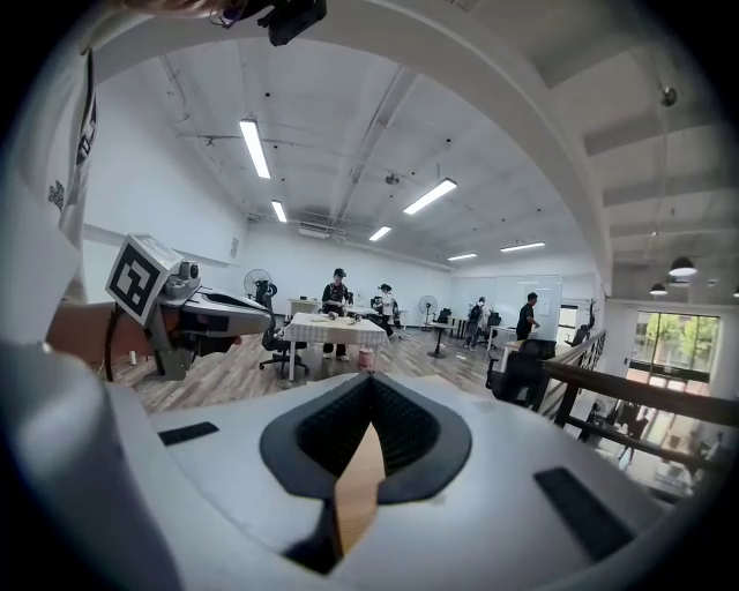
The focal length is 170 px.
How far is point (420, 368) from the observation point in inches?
122.83

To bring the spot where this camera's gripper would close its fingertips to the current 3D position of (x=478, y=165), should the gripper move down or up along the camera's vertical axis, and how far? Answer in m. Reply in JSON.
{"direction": "up", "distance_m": 2.404}

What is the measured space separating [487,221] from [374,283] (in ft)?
14.26

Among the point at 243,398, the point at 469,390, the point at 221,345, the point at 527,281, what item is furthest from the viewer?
the point at 527,281

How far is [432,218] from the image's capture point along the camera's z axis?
16.457 feet

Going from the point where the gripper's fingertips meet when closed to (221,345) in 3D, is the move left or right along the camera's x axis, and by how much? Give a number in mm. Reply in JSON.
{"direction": "left", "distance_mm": 193}

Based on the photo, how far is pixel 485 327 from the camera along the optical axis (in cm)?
534.4

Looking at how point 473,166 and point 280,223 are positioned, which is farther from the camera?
point 280,223

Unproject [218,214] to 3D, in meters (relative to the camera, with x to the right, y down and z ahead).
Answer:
(-3.845, -1.930, 3.342)

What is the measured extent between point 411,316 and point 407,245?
9.487 feet

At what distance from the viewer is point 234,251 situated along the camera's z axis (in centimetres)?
465.9

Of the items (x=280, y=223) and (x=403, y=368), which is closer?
(x=403, y=368)

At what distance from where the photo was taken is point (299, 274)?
5.81 m

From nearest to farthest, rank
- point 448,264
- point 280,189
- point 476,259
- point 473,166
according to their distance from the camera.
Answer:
point 473,166
point 280,189
point 476,259
point 448,264

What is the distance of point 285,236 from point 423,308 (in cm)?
599.6

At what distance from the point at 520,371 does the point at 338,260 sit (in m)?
5.87

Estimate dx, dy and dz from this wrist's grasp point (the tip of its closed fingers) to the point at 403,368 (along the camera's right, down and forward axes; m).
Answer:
(0.600, 1.404, 2.955)

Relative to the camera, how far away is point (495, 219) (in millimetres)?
4231

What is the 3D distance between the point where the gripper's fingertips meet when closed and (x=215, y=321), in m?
0.17

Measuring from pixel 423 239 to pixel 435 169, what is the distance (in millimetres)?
3938

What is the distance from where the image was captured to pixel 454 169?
2.81 meters

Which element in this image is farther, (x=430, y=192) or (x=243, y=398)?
(x=430, y=192)

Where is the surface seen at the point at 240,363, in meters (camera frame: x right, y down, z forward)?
(-1.969, 1.089, 2.152)

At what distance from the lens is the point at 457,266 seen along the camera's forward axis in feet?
23.42

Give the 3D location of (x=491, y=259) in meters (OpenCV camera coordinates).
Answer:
(4.497, -1.190, 5.765)

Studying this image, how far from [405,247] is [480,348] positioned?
4508mm

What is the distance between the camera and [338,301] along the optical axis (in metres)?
2.94
